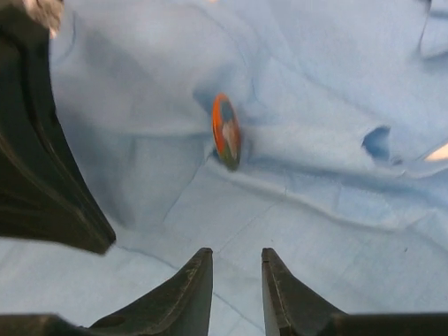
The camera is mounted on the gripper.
Relative to my fingertips, how far to the side is the garment near (x=337, y=75) (cm)? Round it.
Something like 7 centimetres right.
Moving forward 6.3 centimetres along where it's aimed, does the hand stay short of the garment near (x=337, y=75)?
Yep
